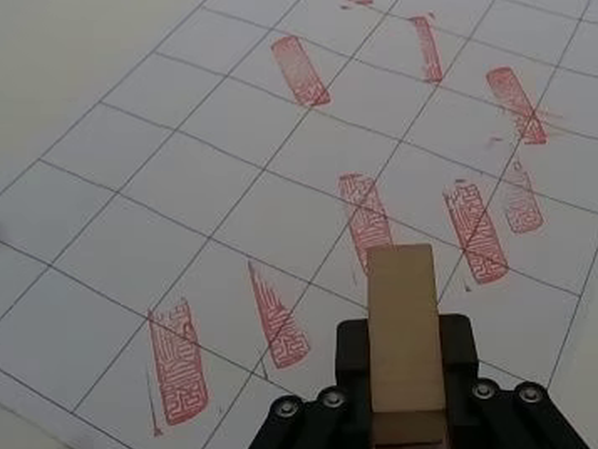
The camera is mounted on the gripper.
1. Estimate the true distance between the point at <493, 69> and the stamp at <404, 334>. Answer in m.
0.134m.
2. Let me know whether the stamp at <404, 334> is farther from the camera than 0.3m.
No.
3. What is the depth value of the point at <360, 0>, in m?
0.283m.
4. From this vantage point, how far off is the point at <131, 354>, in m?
0.232m.
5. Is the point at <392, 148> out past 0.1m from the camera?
Yes.
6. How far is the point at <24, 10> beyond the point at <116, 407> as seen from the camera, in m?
0.088m.
